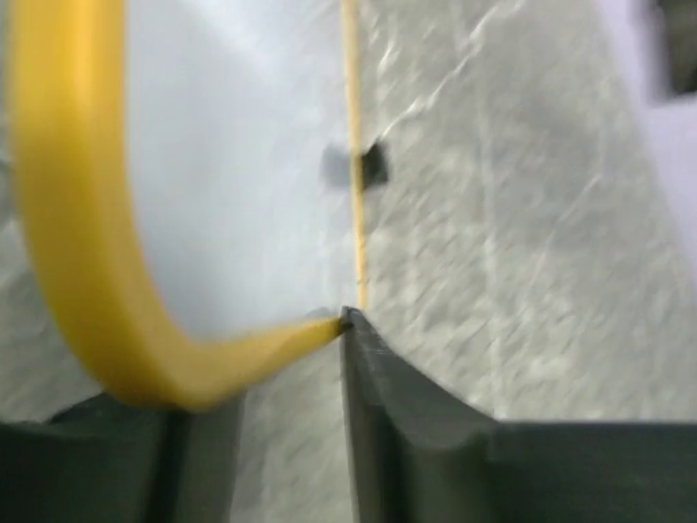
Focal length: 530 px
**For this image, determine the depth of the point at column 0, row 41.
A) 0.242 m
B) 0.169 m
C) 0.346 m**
B) 0.169 m

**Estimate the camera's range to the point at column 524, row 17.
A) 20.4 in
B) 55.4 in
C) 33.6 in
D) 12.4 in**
A) 20.4 in

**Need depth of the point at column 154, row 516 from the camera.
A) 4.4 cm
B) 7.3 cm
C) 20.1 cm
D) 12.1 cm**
B) 7.3 cm

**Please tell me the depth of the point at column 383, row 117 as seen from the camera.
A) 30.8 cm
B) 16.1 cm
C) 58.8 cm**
A) 30.8 cm

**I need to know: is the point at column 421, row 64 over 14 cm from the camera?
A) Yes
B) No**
A) Yes

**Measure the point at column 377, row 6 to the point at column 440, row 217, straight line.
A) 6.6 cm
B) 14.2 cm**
B) 14.2 cm

